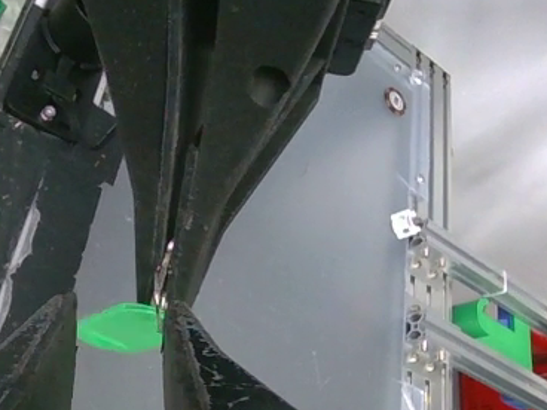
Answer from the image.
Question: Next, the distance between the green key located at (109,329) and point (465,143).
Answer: 125.2 centimeters

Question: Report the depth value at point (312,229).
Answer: 70.9 centimeters

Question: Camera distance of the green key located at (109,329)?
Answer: 18.6 centimeters

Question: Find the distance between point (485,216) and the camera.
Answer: 160.8 centimeters

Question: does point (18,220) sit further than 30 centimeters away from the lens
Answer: yes

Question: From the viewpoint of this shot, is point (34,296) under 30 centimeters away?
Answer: no

